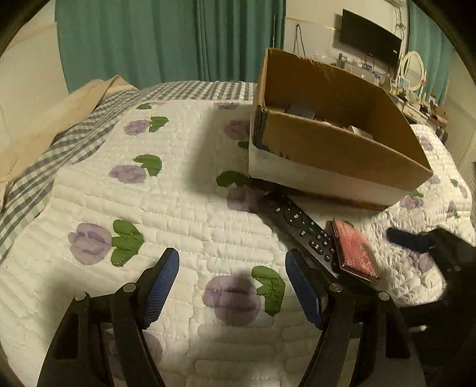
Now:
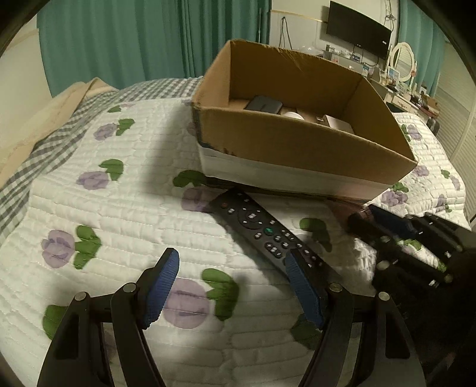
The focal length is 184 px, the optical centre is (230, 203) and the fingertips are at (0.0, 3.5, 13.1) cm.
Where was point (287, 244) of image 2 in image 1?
[326, 243]
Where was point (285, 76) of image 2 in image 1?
[315, 87]
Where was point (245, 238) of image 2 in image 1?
[291, 237]
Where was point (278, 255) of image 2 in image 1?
[320, 252]
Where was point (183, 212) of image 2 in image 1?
[230, 211]
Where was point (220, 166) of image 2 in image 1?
[270, 168]
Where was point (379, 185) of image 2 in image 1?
[399, 191]
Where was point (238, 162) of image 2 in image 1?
[289, 165]
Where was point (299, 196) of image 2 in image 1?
[330, 199]
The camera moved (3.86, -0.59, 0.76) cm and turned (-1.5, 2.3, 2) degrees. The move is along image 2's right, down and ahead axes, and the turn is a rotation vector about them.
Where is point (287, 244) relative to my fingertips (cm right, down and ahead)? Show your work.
Match in image 1: (326, 243)
Lens distortion: too large to triangulate
Estimated depth ≈ 15.8 cm
Right of the camera ≈ 5.1 cm
Down from the camera ≈ 3.8 cm
From the fingertips = (right, down, depth) - fingertips = (5.1, 3.8, 15.8) - (0.0, 3.5, 13.1) = (5.1, 0.3, 2.7) cm
Between the fingers? no
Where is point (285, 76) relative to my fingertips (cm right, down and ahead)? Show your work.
Match in image 1: (315, 87)
Lens distortion: too large to triangulate
Estimated depth ≈ 22.3 cm
Right of the camera ≈ 8.3 cm
Down from the camera ≈ -19.3 cm
From the fingertips = (right, down, depth) - fingertips = (8.3, -19.3, 22.3) - (0.0, 3.5, 13.1) = (8.3, -22.8, 9.2) cm
Between the fingers? no
